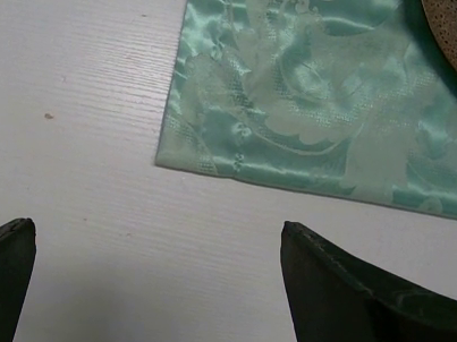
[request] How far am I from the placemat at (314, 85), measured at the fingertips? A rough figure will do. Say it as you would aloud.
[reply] Twenty-three centimetres
